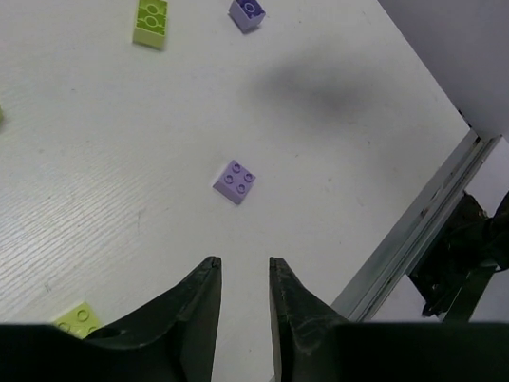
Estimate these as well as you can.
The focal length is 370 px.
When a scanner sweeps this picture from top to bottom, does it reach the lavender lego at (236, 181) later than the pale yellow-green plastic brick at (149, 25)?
Yes
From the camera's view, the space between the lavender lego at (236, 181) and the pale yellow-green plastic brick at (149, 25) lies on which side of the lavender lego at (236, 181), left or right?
Left
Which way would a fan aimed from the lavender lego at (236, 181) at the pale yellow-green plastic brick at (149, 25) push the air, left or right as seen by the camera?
Left
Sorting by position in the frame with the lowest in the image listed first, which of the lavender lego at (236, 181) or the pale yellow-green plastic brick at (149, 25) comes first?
The lavender lego
